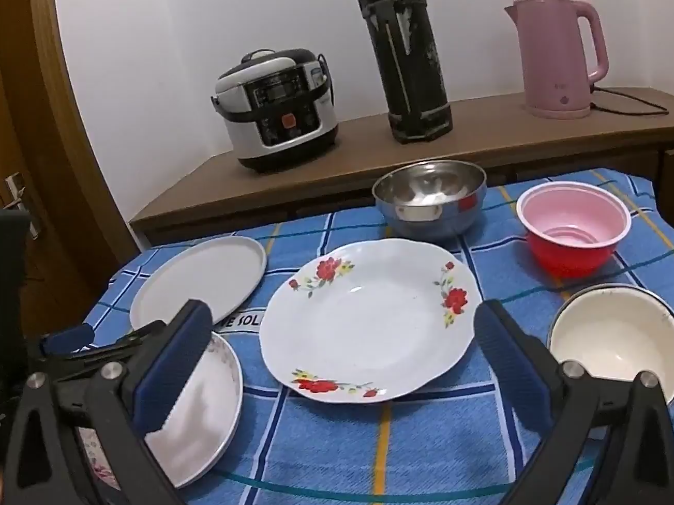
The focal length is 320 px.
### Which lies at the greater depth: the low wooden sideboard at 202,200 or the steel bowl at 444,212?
The low wooden sideboard is farther.

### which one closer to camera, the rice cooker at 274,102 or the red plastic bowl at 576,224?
The red plastic bowl, I think.

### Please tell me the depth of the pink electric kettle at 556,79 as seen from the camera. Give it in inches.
Roughly 16.9 inches.

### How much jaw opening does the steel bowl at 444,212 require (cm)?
Something like 11.1 centimeters.

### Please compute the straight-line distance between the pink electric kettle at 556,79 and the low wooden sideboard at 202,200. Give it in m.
0.676 meters or so.

